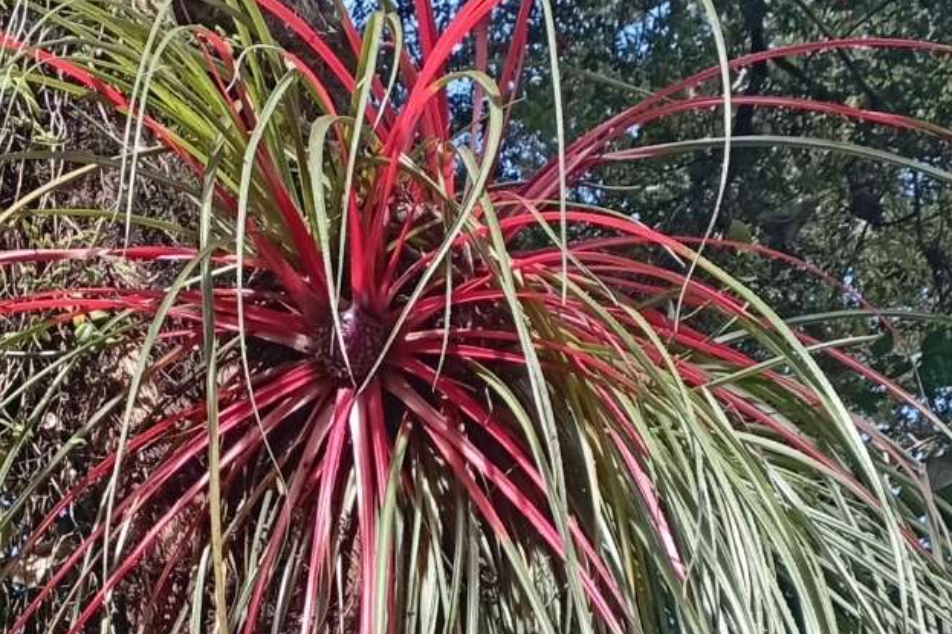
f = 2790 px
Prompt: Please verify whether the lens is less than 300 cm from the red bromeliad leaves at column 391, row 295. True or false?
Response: true

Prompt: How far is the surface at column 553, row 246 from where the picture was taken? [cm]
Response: 152.9 cm

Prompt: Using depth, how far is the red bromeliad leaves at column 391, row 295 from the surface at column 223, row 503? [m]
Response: 0.142 m

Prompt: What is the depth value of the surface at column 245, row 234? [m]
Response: 1.443 m

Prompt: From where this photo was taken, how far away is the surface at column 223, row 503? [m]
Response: 1.470 m

